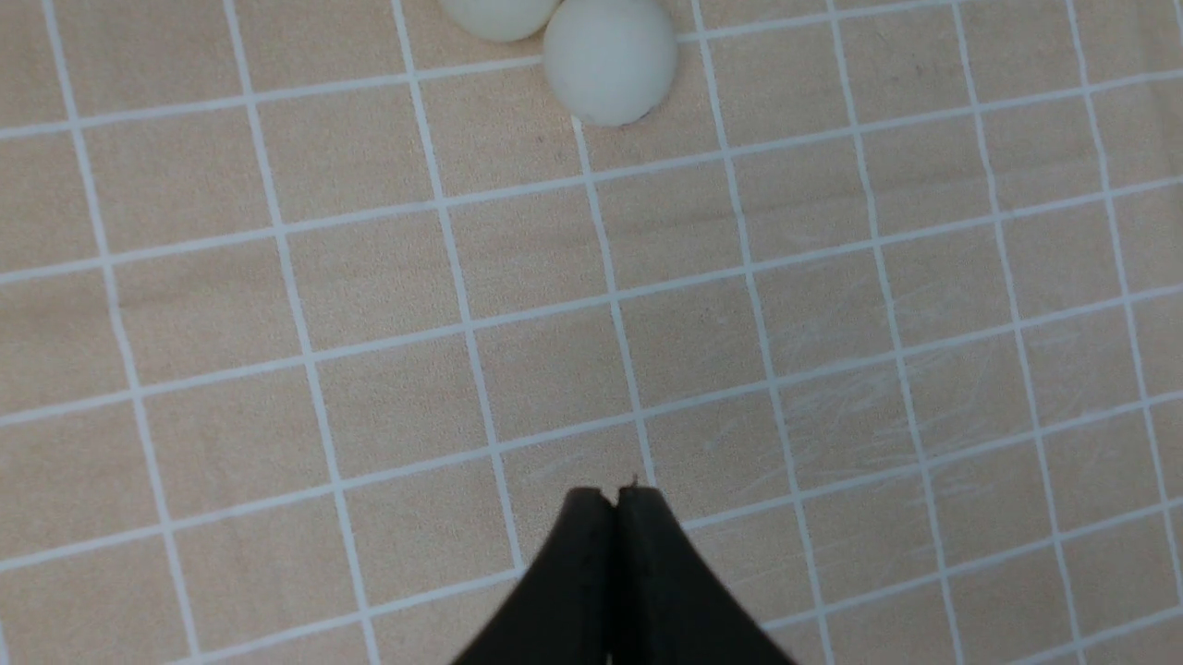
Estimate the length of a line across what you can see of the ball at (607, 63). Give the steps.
Real span ≈ 3.8 cm
Edges: (543, 63), (676, 63)
Span in pixels = 676 - 543 = 133 px
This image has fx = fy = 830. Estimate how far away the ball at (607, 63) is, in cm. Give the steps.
Depth = focal length × real span / span in pixels = 830 × 3.8 / 133 = 23.7 cm
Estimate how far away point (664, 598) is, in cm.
8.5
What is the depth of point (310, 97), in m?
0.248
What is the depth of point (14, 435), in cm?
23.1
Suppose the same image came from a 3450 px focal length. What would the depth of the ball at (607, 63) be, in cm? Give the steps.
Depth = focal length × real span / span in pixels = 3450 × 3.8 / 133 = 98.6 cm
